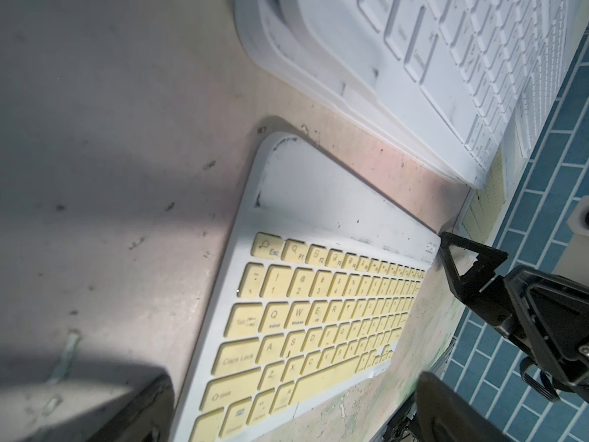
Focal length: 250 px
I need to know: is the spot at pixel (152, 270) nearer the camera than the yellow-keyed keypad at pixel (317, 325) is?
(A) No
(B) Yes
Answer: (B)
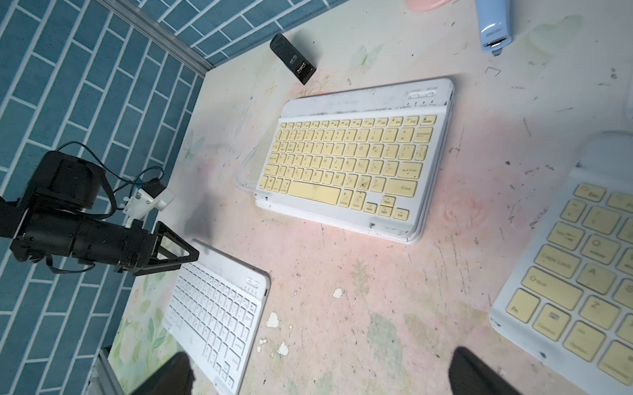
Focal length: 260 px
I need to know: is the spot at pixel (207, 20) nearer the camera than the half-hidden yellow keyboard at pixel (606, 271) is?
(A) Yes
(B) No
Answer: (B)
